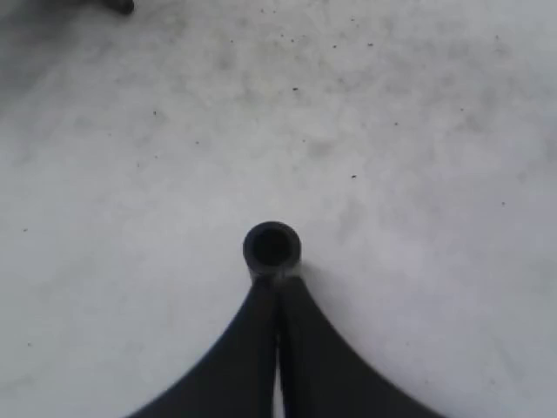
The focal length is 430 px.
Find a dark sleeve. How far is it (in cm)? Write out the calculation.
Position in the image: (271, 246)
Opposite edges: (244, 257), (299, 239)
Size in the image = √((299 − 244)² + (257 − 239)²) = 58 px
Physical size ≈ 1.8 cm
Depth = focal length × physical size / size in the image = 430 × 1.8 / 58 = 13.3 cm
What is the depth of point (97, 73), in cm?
20.7
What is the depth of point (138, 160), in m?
0.18
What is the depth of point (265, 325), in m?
0.09
